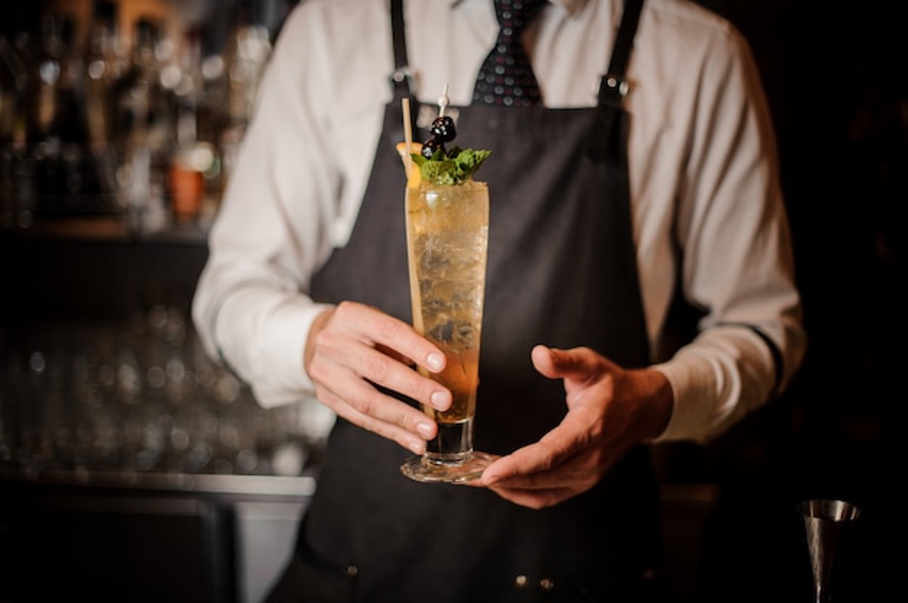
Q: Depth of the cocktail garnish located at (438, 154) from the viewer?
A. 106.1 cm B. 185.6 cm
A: A
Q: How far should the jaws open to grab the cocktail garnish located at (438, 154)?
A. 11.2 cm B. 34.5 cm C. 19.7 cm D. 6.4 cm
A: D
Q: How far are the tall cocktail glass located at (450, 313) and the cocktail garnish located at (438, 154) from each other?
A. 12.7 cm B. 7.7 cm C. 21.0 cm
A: A
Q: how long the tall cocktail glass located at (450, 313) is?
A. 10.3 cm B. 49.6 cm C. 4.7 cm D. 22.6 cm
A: D
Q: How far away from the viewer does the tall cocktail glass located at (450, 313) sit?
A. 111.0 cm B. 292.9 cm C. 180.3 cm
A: A
